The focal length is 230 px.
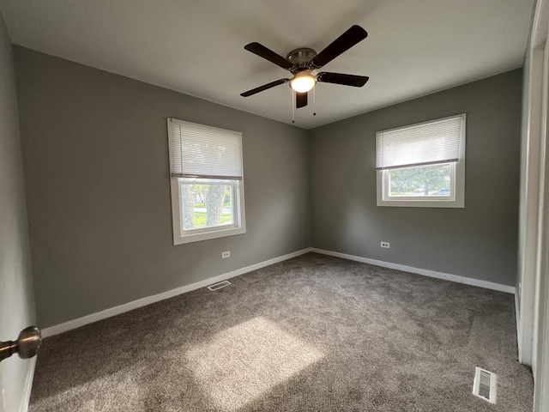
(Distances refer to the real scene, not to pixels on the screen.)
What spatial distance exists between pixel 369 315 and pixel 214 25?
2.96m

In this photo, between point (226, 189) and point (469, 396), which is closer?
point (469, 396)

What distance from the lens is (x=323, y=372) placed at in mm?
1628

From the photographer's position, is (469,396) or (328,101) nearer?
(469,396)

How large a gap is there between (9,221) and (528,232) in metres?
3.33

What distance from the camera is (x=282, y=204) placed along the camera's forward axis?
4.23 meters

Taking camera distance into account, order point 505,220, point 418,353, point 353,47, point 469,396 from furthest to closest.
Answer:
point 505,220, point 353,47, point 418,353, point 469,396

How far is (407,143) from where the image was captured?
3.40m

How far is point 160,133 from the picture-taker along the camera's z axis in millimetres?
2756

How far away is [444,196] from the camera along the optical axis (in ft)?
10.3

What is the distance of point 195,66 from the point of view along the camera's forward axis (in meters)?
2.37

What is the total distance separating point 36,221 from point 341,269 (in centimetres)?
367

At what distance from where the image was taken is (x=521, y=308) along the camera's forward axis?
1646mm

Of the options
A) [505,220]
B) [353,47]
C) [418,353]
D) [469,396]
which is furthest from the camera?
[505,220]

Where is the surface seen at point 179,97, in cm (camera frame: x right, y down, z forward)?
(-120, -137, 292)

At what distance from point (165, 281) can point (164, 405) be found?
159cm

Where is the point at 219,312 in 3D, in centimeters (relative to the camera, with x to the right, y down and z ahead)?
(-59, 114, 248)

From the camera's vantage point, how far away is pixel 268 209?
13.1 ft

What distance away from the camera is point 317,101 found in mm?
3307

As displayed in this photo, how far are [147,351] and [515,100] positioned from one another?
4.49 m

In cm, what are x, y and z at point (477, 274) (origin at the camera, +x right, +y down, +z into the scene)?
(257, 86, 292)

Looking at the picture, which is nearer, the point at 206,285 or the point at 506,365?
the point at 506,365

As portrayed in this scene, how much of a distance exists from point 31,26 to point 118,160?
3.77ft
